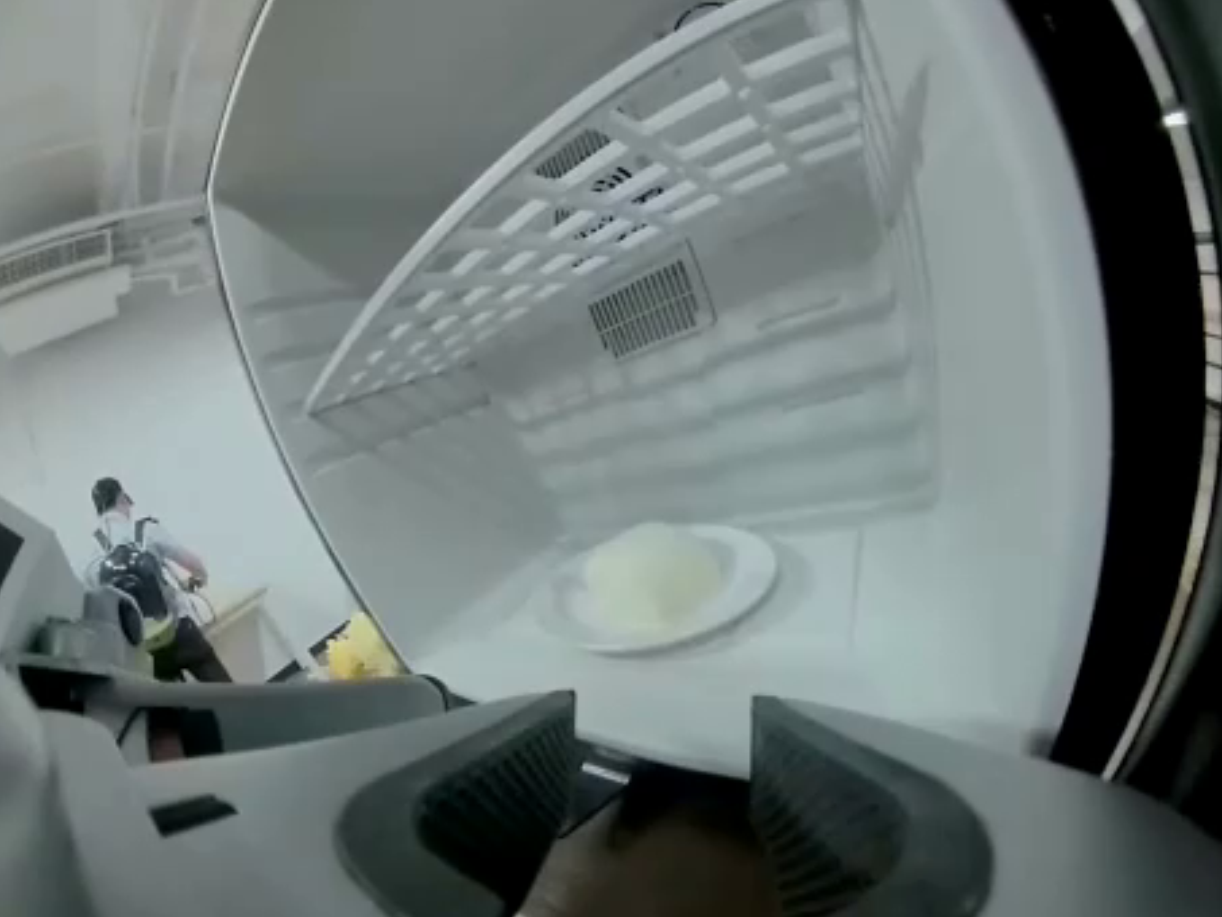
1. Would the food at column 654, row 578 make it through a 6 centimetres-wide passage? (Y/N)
N
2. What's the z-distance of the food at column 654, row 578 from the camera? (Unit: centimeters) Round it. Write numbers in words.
twenty-three centimetres
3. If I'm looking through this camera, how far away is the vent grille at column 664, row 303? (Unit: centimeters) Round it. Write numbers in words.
twenty-eight centimetres
